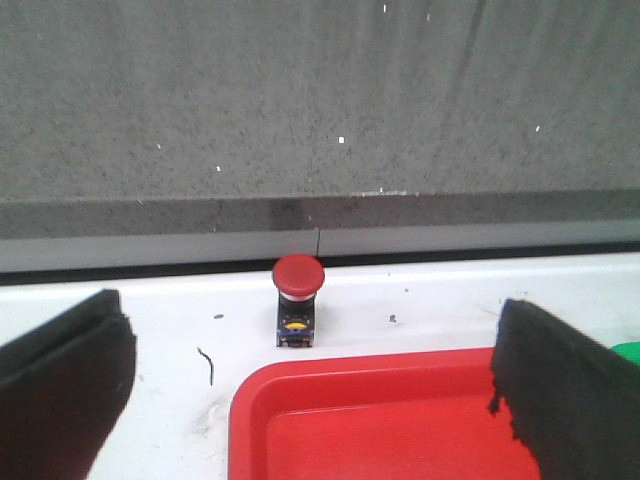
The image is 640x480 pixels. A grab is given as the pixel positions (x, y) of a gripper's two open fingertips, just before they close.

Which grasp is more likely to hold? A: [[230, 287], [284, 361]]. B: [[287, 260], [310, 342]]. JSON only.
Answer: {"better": "B", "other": "misses"}

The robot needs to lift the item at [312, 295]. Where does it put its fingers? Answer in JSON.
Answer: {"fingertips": [[257, 296], [336, 301]]}

